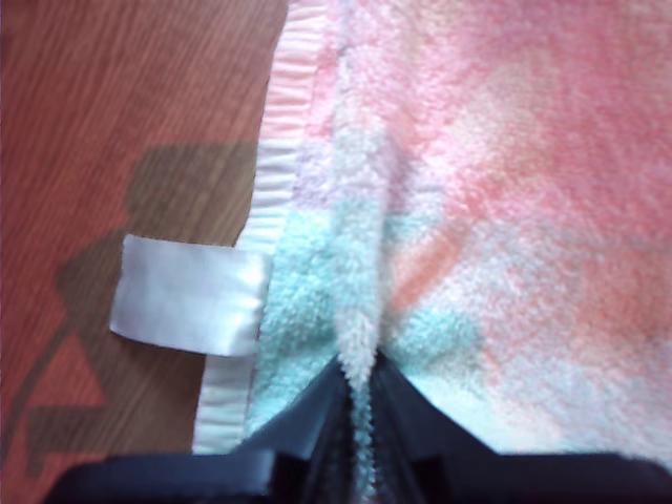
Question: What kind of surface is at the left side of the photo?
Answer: It is a brown surface with a wood-grain look.

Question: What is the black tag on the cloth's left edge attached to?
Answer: The tag is white, not black; it's attached to the cloth's trim.

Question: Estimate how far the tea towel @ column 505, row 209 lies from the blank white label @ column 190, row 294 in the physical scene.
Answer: 9.0 centimeters

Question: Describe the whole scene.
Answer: A soft, fuzzy cloth in pink, aqua and other pastel colours lies on a reddish-brown wood-grain surface, with a pale tag sticking out from its edge. Dark gripper fingers at the bottom are pinching a fold of the cloth. A shadow falls on the surface to the left.

